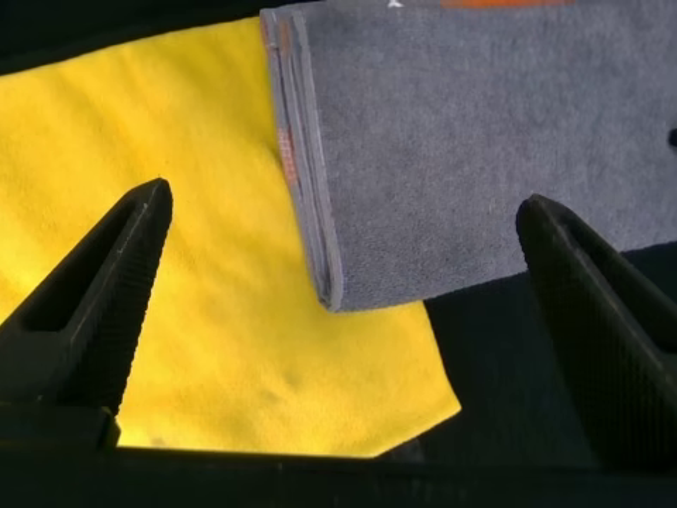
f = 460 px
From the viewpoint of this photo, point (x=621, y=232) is 0.322 m away.
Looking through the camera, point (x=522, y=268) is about 0.303 m away.
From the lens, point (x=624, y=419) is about 0.087 m away.
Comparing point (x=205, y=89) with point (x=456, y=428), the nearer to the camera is point (x=205, y=89).
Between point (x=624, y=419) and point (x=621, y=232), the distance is 0.275 m.
